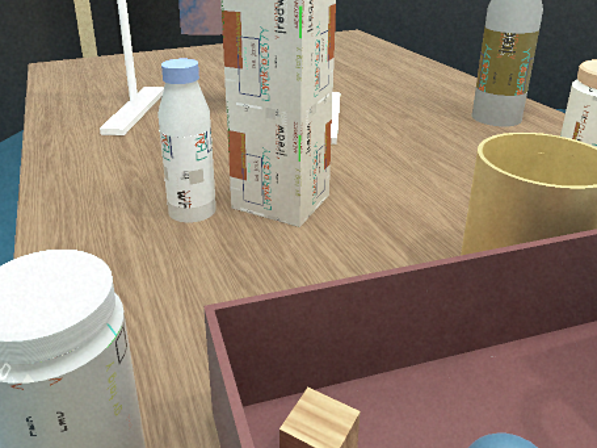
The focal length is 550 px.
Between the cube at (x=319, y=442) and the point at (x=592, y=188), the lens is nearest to the cube at (x=319, y=442).
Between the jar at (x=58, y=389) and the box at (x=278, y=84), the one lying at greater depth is the box.
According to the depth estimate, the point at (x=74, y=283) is 0.23 meters from the camera.
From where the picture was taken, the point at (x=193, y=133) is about 0.45 meters away.
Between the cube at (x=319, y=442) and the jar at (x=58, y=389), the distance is 0.12 meters.
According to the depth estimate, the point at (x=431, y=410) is 0.33 meters from the camera.
